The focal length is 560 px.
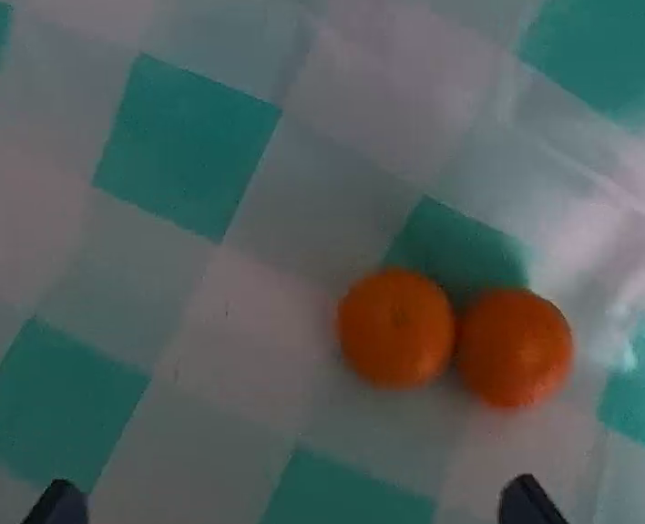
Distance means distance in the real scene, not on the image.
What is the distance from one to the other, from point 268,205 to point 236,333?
4.7 cm

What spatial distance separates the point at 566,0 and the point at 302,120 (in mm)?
92

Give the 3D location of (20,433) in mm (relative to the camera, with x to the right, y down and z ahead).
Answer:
(-106, 57, 170)

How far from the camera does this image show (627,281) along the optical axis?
7.71 inches

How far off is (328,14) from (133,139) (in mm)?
82

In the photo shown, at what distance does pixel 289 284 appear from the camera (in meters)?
0.207

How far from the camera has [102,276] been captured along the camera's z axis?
19.8cm

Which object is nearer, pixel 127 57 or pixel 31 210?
pixel 127 57

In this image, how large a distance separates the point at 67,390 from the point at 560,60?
19.6 centimetres

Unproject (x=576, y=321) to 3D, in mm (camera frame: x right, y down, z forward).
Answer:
(100, 21, 206)

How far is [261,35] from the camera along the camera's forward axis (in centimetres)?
16.6

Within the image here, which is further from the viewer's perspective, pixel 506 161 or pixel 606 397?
pixel 606 397

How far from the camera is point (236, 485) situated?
175 millimetres

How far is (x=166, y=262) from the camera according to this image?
0.664 ft

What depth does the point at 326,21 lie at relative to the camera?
16.0cm

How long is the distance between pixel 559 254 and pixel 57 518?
0.180m

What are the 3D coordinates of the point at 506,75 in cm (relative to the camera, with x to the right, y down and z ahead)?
(5.6, -5.8, 15.9)

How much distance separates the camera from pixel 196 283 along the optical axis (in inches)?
7.97

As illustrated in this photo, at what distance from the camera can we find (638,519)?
18.8 centimetres

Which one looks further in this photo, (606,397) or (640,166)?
(606,397)

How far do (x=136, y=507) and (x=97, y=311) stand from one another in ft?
0.239
